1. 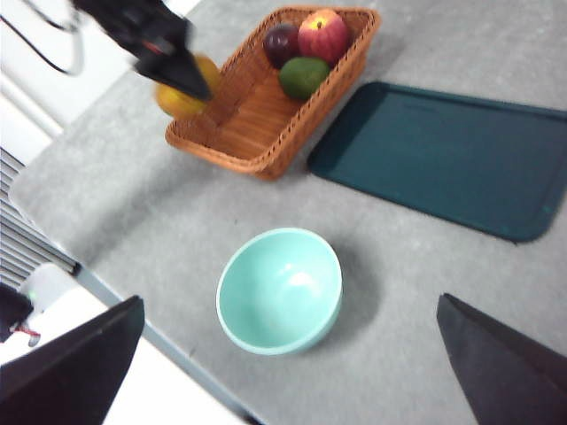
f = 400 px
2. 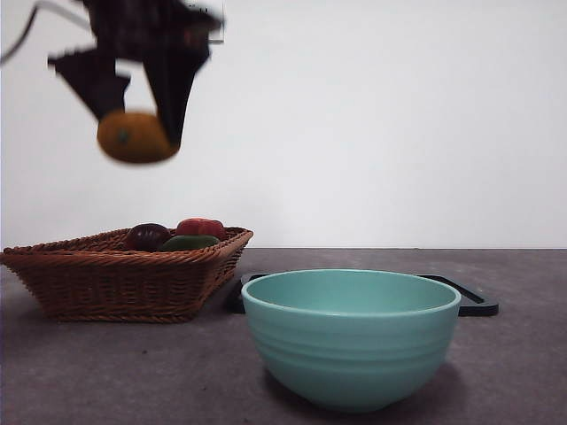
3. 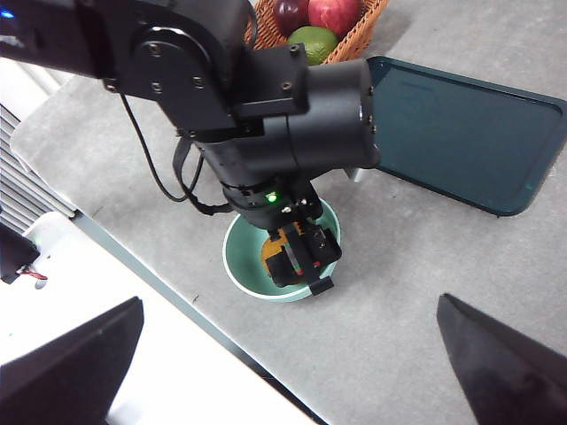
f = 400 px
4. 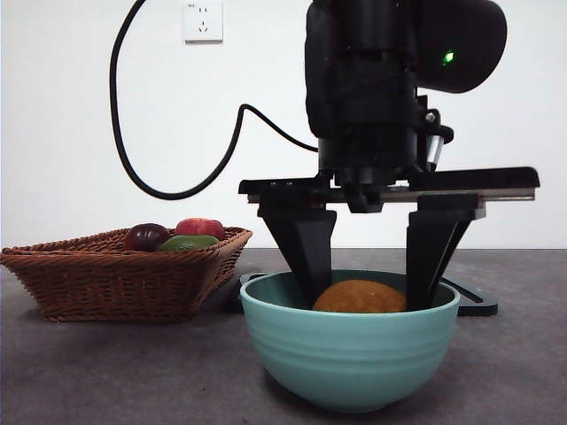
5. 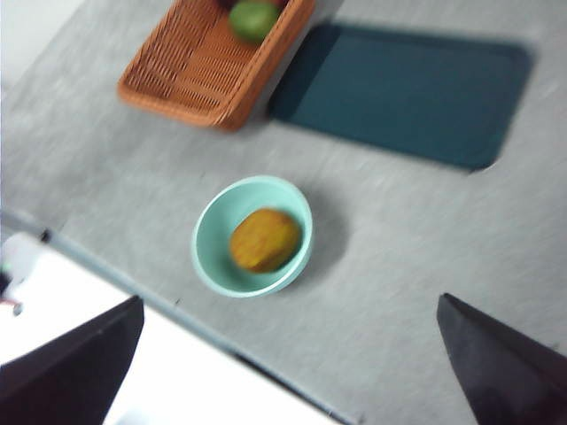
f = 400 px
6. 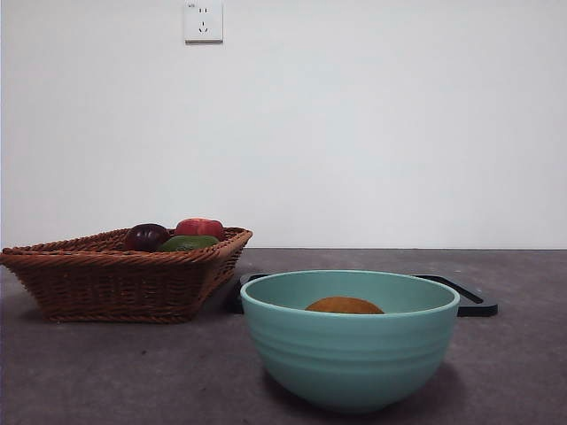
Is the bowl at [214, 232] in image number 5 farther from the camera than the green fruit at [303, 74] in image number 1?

No.

